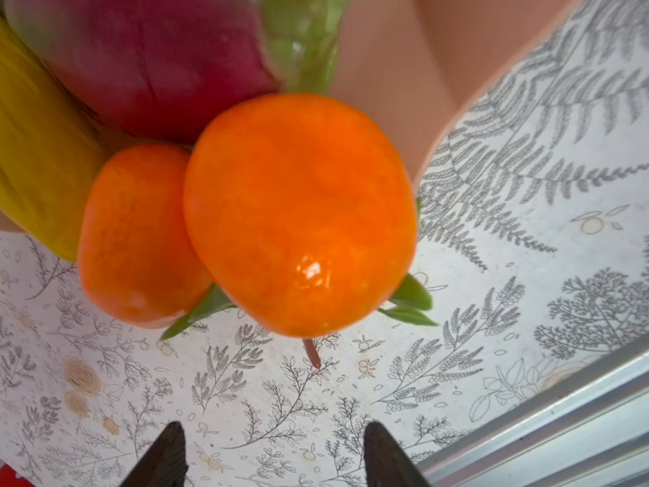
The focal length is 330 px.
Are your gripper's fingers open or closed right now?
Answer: They are open, with a gap between the two dark tips.
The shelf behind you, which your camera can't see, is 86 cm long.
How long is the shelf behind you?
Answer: 86 cm
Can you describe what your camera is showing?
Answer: Shiny artificial-looking fruit in orange, yellow and purplish red sits in and around a pinkish container on a plant-patterned surface, with two dark gripper tips at the bottom edge and a silvery metal rail at the lower right.
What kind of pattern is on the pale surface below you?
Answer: Grey ferns and other plants
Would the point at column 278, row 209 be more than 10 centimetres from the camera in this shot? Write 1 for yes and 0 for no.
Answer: 0
